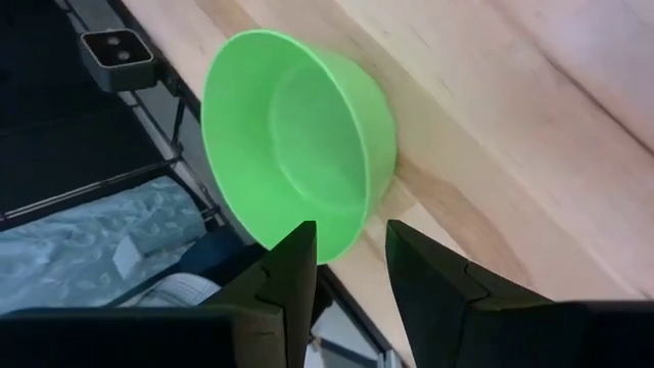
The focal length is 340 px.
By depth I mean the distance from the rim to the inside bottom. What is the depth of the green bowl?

around 4.5 cm

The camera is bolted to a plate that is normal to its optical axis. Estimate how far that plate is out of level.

around 46 degrees

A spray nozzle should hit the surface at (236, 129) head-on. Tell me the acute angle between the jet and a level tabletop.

around 14 degrees

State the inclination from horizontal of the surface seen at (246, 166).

around 76 degrees

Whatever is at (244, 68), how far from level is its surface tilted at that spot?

around 73 degrees

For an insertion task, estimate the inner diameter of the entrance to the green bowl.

around 11.2 cm

